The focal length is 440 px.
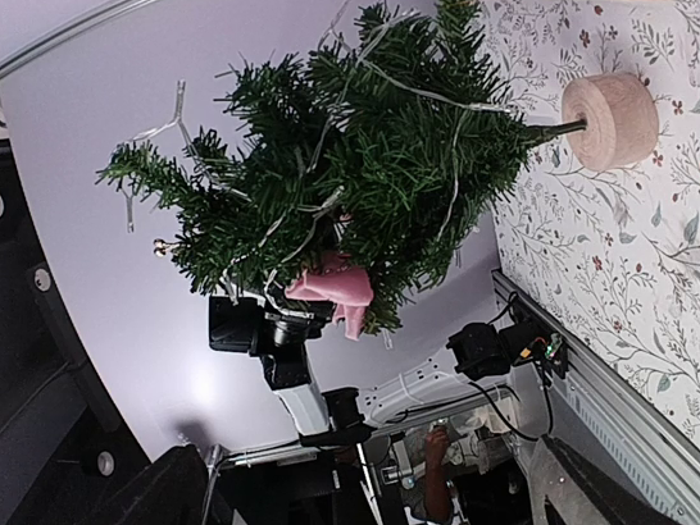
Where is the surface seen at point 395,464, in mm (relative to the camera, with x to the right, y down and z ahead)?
(118, 537, 1075)

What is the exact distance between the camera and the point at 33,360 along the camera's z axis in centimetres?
260.6

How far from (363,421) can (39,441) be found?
2405mm

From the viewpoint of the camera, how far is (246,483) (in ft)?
3.522

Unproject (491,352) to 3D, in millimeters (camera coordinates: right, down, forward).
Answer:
(221, 143, 651)

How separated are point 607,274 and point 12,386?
3.217 meters

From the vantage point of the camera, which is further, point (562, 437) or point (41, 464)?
point (41, 464)

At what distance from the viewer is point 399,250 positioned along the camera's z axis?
0.294m

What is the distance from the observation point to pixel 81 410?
254.4 centimetres

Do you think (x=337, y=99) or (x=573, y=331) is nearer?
(x=337, y=99)

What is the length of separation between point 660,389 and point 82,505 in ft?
10.013

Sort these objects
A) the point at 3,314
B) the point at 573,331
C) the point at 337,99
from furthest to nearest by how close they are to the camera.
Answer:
1. the point at 3,314
2. the point at 573,331
3. the point at 337,99

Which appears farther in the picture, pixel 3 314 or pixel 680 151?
pixel 3 314

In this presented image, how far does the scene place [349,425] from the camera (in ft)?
2.321

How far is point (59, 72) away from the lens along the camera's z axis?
702mm

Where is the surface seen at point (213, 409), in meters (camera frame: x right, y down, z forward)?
(-0.318, 0.342, 0.947)

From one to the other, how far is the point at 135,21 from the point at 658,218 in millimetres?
897

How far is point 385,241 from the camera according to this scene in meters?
0.263

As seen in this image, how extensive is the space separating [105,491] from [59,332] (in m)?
1.111

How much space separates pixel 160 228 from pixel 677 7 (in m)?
0.866

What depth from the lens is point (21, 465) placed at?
1.767m

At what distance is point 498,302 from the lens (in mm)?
903

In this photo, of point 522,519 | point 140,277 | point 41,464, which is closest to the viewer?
point 140,277
